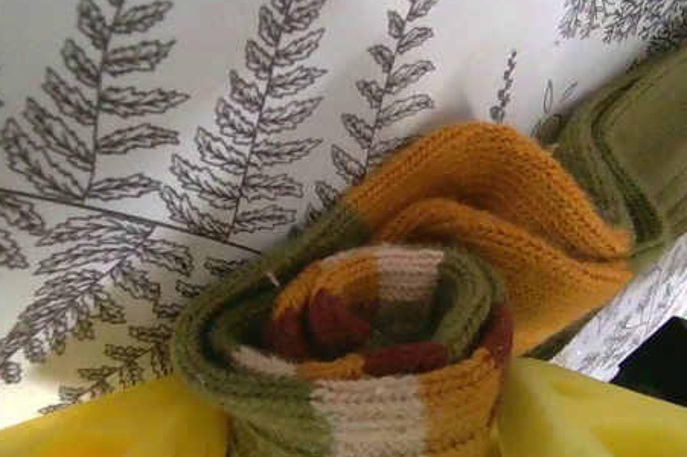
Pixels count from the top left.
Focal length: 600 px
By my estimate, the fern-print cloth at (87,37) is 2.2 inches from the camera.
The end effector points straight at the fern-print cloth at (87,37) after shifting 1.1 inches to the left and 2.3 inches up.
Right now, the striped sock at (377,303) is 0.7 inches from the gripper tips.
